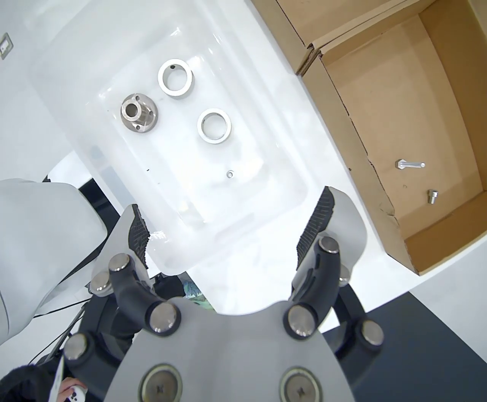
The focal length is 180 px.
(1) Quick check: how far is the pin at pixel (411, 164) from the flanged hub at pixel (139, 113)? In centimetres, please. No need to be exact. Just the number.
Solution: 41
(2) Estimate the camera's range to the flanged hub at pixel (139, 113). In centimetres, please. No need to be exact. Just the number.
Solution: 25
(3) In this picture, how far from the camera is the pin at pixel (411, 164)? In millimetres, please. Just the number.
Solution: 254
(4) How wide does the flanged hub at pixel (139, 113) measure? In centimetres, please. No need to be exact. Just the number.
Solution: 5
